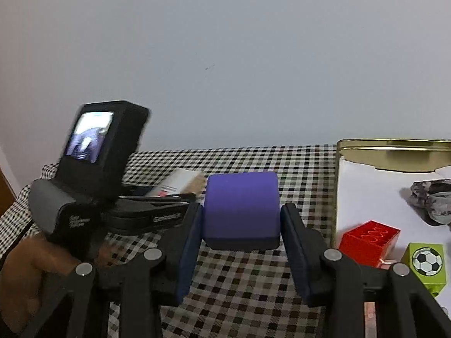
If this image were split down the middle into two tiles, which tile would lack the part of the shallow gold metal tin at (427, 156), right or left? Answer: Left.
Ignoring the half of the frame that the part of the shallow gold metal tin at (427, 156) is in, which half remains to look at, left or right? Answer: Left.
